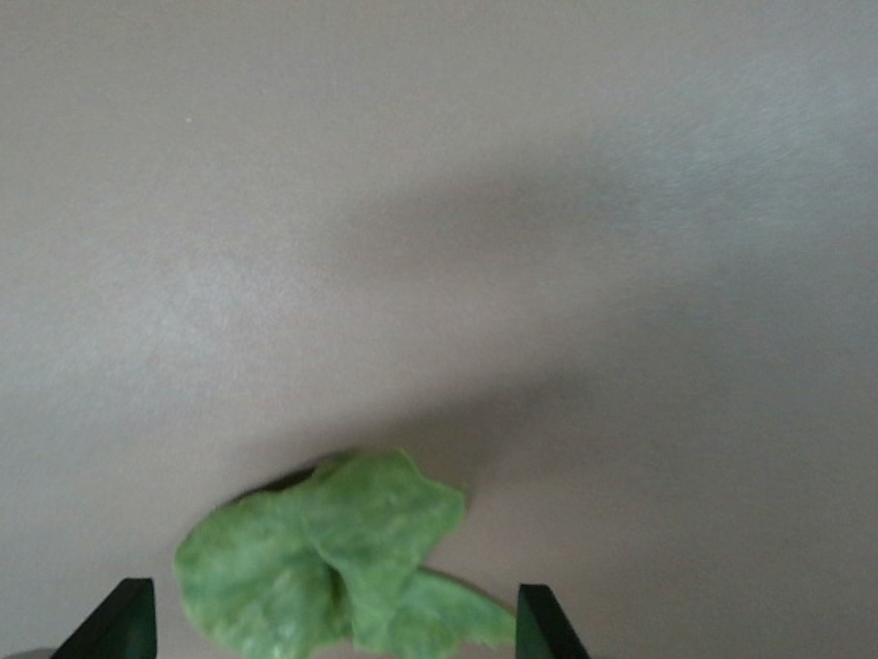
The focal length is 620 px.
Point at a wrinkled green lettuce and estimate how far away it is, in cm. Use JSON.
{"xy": [305, 566], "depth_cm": 23.0}
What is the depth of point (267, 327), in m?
0.234
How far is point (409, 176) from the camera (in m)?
0.224
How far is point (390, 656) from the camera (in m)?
0.257
